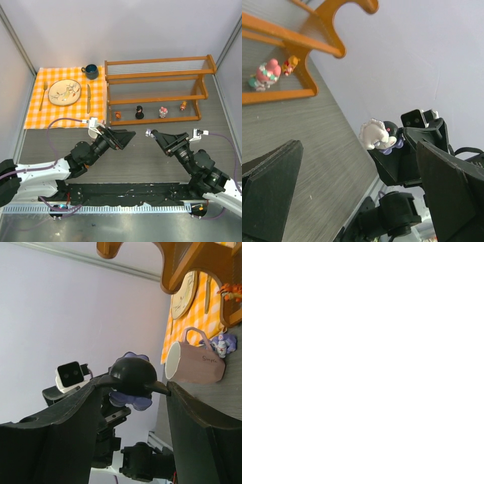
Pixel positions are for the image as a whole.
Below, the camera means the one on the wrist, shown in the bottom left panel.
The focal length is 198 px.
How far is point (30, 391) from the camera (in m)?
0.777
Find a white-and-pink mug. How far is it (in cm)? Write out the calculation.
Location: (195, 363)
Endpoints: (168, 353), (219, 357)
Size in the image = sqrt((219 - 168)^2 + (357 - 353)^2) = 51 px
Real size: about 10.8 cm
Depth = focal length * real size / size in the image = 198 * 10.8 / 51 = 41.9 cm
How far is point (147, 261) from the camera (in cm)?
88.7
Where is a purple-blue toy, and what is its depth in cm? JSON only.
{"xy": [223, 344], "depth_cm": 38.7}
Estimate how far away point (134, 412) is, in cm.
84.7
